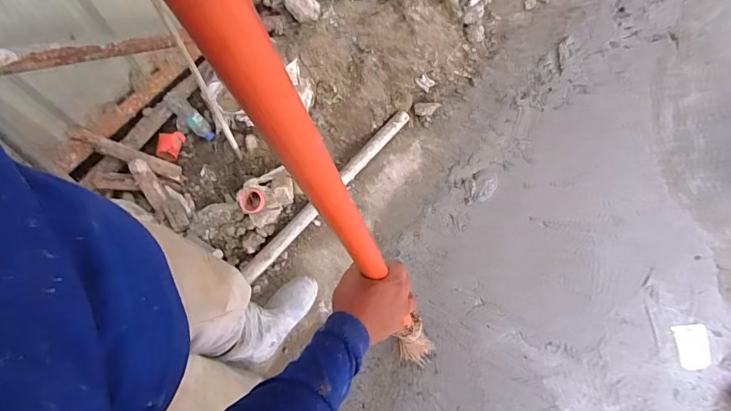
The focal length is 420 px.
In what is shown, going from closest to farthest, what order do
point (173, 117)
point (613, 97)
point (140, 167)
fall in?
point (140, 167)
point (173, 117)
point (613, 97)

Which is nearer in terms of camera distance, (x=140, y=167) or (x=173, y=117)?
(x=140, y=167)

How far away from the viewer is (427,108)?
1.559 meters

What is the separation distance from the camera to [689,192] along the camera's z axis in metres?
1.495

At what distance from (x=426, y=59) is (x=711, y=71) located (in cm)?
115.5

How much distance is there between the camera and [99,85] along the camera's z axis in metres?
1.343

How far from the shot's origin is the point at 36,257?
0.244 m

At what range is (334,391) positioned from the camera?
0.442 meters

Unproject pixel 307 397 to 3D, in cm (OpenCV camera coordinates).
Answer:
(-5.8, 19.2, 41.9)

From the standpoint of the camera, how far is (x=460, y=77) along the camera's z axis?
5.340ft

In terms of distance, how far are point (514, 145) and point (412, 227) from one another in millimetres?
504

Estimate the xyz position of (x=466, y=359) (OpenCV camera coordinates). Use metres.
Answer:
(0.326, 0.497, 1.335)

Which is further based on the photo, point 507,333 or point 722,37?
point 722,37

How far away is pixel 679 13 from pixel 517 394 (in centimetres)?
166.3

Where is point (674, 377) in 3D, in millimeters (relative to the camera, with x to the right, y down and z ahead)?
(1002, 558, 1319)

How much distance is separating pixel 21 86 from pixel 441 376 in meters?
1.437

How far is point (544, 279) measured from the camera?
140.5 cm

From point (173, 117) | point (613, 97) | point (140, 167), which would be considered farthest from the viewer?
point (613, 97)

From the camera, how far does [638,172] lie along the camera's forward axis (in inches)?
60.16

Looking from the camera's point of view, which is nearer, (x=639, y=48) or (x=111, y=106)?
(x=111, y=106)

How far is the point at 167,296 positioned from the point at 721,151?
193.0 centimetres

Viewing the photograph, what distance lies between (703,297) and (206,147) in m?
1.762

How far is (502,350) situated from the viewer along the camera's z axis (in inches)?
52.92
